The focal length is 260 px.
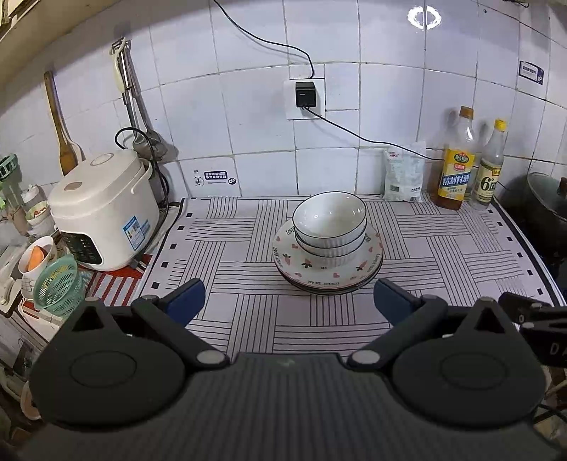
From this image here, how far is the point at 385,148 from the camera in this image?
1.791ft

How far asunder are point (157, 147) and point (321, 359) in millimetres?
565

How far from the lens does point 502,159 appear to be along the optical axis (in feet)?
1.47

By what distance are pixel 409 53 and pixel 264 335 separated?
1.867ft

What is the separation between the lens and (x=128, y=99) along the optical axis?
45.6cm

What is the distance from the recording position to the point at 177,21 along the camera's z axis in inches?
14.77

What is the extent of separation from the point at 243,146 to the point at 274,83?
0.16 meters

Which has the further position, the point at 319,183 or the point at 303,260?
the point at 319,183

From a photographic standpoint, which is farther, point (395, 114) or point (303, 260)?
point (395, 114)

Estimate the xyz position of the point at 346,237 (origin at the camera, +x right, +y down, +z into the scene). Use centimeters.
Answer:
(7.9, 2.0, 34.7)

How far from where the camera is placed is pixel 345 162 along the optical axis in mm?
578

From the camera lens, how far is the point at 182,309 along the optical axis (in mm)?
109

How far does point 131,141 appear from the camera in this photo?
0.53 m

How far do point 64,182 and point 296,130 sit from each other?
20.14 inches

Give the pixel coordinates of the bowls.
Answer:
(330, 227)

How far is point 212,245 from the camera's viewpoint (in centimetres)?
51.9

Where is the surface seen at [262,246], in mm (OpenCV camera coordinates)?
(-47, 47, 506)

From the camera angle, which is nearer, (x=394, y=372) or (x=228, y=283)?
(x=394, y=372)
